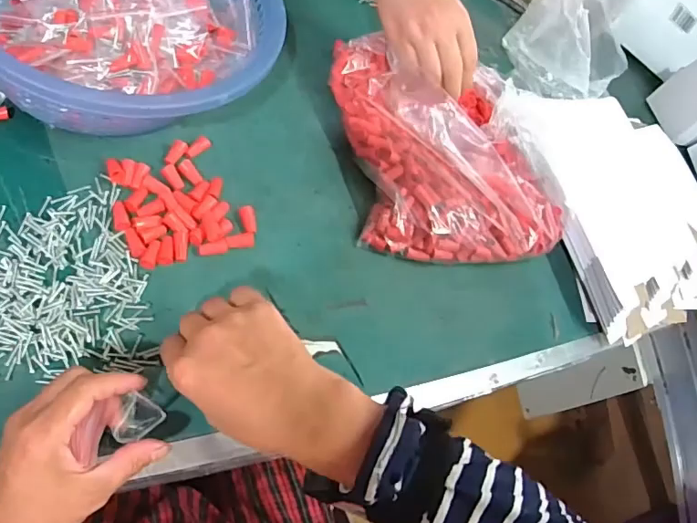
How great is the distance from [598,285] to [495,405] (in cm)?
102.7

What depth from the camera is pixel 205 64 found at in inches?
17.89

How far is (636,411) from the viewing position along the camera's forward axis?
4.627 ft

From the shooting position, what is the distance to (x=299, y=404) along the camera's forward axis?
0.289 m

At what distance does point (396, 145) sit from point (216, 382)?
30.6 centimetres

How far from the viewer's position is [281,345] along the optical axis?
1.029 ft

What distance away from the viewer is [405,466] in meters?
0.285

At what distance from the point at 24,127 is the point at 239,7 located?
21.5cm

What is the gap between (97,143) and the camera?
42.8 cm

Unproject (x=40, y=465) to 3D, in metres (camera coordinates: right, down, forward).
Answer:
(-0.165, 0.111, 0.257)

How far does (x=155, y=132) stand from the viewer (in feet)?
1.486

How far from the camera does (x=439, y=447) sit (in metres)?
0.301

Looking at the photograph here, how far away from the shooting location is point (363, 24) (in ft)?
2.091

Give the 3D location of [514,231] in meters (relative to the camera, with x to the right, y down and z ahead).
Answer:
(0.164, -0.032, 0.532)

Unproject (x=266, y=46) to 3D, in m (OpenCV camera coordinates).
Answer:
(-0.058, -0.179, 0.441)

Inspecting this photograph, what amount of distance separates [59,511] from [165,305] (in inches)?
6.80
